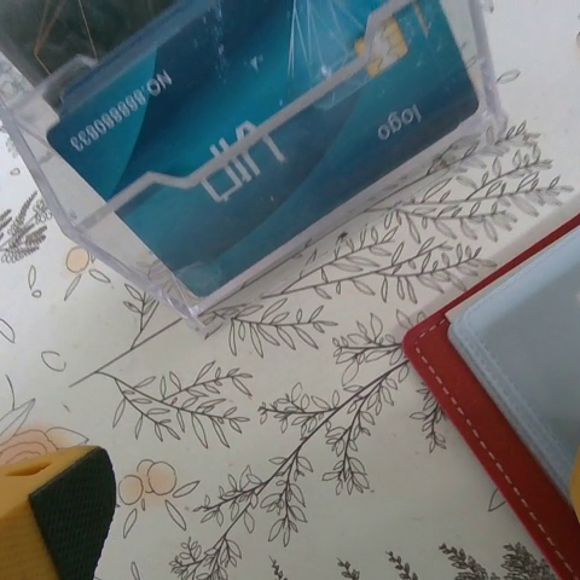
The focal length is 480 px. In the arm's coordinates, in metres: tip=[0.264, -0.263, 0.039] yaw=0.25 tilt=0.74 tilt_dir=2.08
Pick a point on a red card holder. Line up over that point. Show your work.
Red card holder: at (535, 500)
Where the gripper would land: (368, 456)
Offset right in the image ~ 0.039 m
Offset up in the image ~ -0.009 m
Image right, in the arm's axes = (cos(yaw), sin(yaw)) = (cos(0.25), sin(0.25)) = (0.969, 0.247)
Image up, in the arm's axes = (-sin(yaw), cos(yaw)) = (-0.247, 0.969)
Move = offset right * image right + offset up * image up = 0.039 * (0.969, 0.247) + (-0.009) * (-0.247, 0.969) = (0.040, 0.001) m
Goal = tip + move = (0.264, -0.263) + (0.040, 0.001) = (0.304, -0.262) m
Length of the move = sqrt(0.040**2 + 0.001**2) = 0.040 m
Lined up before moving (within 0.02 m)? 0.040 >= 0.02, so no
